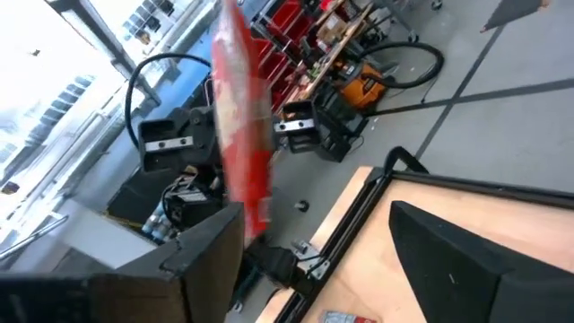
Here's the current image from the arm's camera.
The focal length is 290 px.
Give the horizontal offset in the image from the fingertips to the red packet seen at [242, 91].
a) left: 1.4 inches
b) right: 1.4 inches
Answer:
a
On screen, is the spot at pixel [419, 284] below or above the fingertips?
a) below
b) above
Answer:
a
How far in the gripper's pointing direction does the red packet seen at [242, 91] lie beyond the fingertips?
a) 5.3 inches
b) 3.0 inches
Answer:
b
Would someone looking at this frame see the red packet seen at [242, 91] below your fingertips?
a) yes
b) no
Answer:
b
